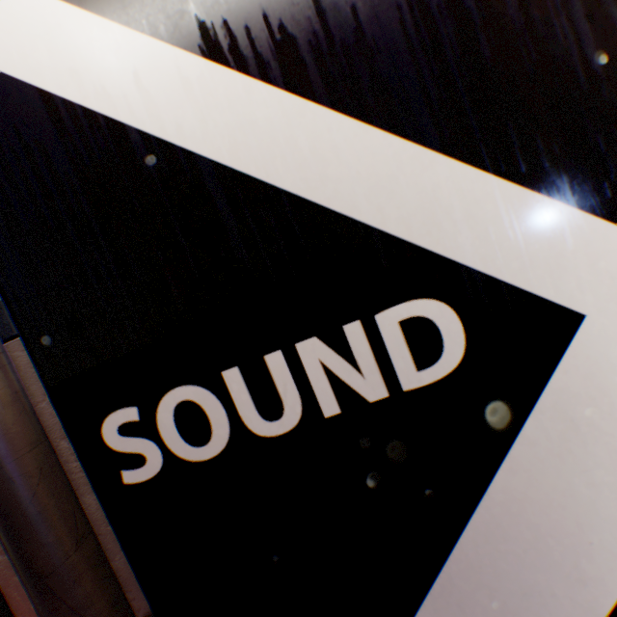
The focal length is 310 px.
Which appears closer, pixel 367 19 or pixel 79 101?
pixel 367 19

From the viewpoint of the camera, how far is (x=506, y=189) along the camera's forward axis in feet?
2.83

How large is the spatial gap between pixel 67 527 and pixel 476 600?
4.48 feet

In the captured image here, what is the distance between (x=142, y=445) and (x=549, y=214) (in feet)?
4.78

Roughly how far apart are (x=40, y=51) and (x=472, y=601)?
87.0 inches

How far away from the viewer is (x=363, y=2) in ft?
2.76

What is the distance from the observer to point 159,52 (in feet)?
2.97

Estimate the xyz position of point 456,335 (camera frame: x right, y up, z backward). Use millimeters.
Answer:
(442, -79, -921)

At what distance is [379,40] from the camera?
848 mm

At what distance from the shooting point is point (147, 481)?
1077 millimetres

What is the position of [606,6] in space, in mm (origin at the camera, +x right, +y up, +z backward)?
(765, 774, -791)

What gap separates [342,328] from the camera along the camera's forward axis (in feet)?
3.12

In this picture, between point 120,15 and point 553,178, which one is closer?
point 553,178

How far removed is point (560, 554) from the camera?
3.19 feet

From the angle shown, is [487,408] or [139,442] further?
[139,442]

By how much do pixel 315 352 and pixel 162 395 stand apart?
54cm

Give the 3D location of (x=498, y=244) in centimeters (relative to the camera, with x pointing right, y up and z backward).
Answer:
(54, 18, -88)

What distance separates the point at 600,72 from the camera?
0.81 meters

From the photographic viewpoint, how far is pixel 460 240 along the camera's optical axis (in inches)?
35.0

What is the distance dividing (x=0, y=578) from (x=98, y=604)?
2.90 ft

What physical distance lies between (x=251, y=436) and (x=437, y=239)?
85cm
